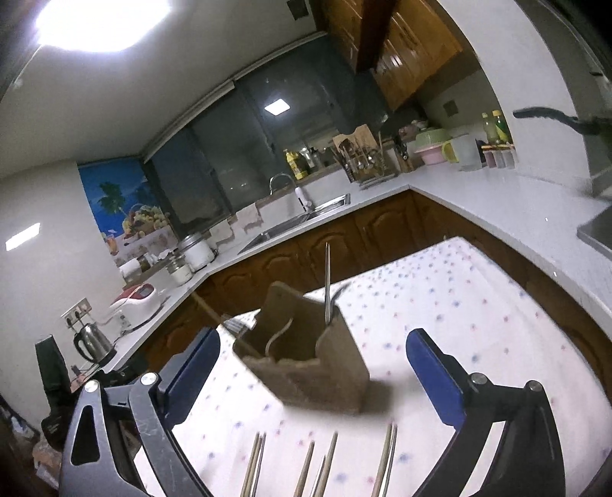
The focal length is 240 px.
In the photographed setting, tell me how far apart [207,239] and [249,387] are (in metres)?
1.910

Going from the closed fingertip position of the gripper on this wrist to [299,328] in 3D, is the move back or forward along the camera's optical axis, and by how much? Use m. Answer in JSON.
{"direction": "forward", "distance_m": 0.172}

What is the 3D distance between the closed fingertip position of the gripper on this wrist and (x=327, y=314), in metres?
0.123

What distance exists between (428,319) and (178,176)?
251.2 centimetres

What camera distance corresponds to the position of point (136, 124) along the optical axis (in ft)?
4.527

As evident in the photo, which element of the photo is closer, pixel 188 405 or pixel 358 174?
pixel 188 405

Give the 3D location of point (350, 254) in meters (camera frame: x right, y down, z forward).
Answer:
(0.227, -0.043, 1.347)

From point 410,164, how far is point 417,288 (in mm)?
1282

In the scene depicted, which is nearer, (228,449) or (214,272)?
(228,449)

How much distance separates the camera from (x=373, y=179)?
59.27 inches

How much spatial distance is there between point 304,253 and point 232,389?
103.2 cm

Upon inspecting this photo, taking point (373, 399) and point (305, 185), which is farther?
point (305, 185)

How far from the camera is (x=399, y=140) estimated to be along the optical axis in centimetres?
132.5

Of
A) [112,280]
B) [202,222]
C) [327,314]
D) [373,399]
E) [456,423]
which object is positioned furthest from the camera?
[202,222]

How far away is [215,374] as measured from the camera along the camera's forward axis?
48.3 cm

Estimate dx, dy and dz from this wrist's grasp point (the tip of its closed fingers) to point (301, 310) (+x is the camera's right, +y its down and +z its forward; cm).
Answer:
(-1.4, 2.4, 16.2)

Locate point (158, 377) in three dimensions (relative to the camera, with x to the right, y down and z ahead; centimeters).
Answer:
(-5.8, 4.3, 6.7)

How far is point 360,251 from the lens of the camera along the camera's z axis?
132.8 cm

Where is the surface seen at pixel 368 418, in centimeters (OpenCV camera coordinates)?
(7.3, 19.9, 24.7)

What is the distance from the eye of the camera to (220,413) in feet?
1.158

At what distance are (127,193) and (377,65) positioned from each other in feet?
7.884

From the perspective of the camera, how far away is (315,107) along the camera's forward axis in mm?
1640

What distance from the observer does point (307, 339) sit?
0.302 m

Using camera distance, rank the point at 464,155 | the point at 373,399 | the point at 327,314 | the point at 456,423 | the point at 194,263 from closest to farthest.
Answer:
the point at 456,423 → the point at 327,314 → the point at 373,399 → the point at 464,155 → the point at 194,263

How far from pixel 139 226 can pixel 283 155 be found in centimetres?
149.2

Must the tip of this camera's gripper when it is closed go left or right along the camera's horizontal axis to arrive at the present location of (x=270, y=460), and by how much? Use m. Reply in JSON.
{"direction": "left", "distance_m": 0.057}

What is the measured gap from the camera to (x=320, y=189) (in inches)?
68.30
